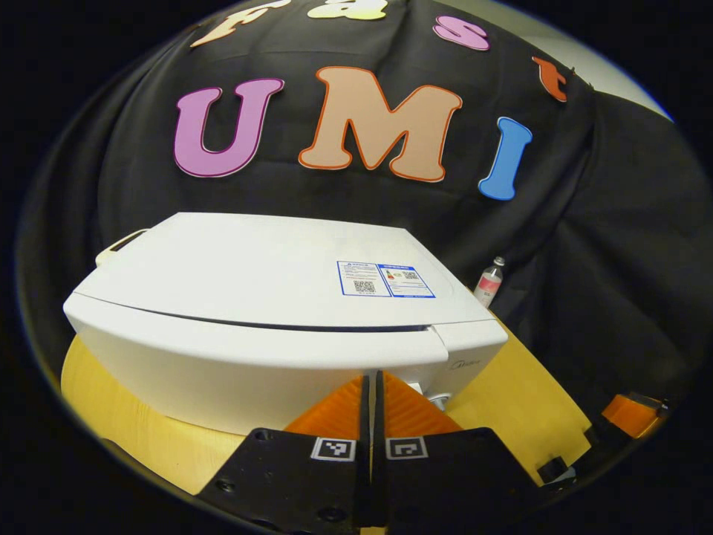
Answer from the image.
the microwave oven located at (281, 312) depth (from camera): 14.8 centimeters
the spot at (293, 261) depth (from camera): 21.0 centimeters
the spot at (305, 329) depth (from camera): 14.2 centimeters
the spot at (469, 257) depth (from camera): 64.6 centimeters
